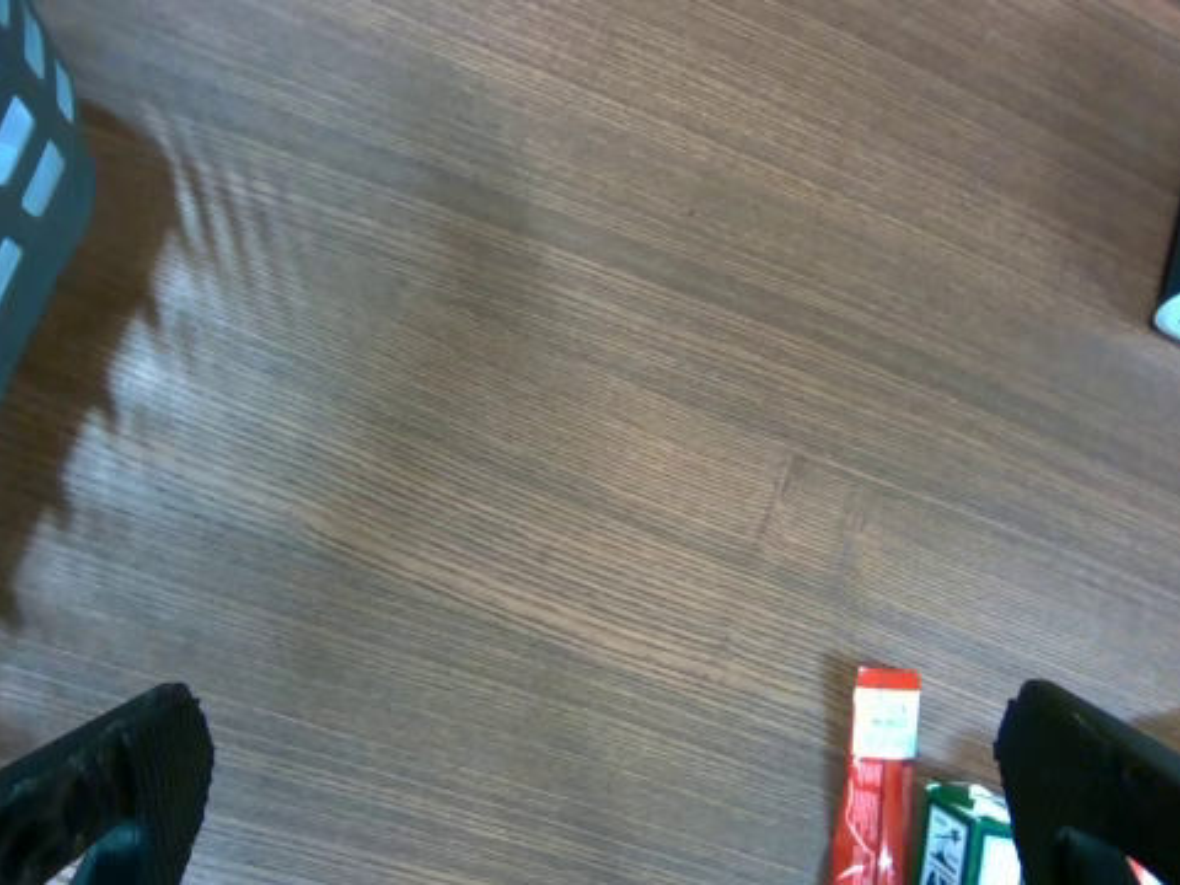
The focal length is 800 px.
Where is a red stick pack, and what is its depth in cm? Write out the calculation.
Location: (878, 795)
Edge pixels: (847, 776), (913, 779)
Apparent size = sqrt((913 - 847)**2 + (779 - 776)**2) = 66 px
Physical size ~ 2.6 cm
Distance from the camera = focal length * physical size / apparent size = 800 * 2.6 / 66 = 31.5 cm
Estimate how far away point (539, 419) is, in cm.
30.2
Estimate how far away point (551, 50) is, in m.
0.322
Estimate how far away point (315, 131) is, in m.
0.301
